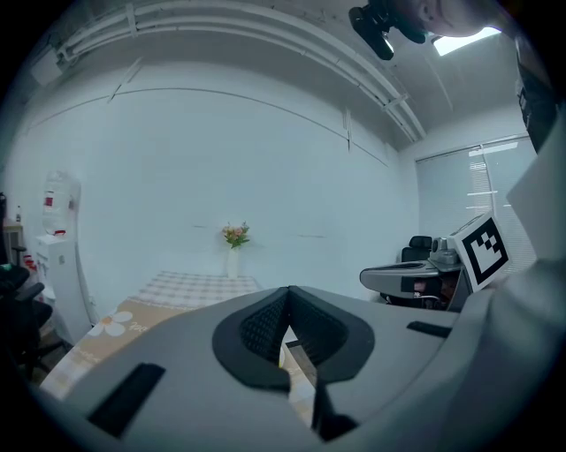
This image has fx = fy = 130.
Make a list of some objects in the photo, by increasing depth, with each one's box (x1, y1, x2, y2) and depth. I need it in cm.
1. pink flower bouquet: [222, 222, 249, 249]; 73.6 cm
2. white flower vase: [226, 248, 239, 279]; 77.8 cm

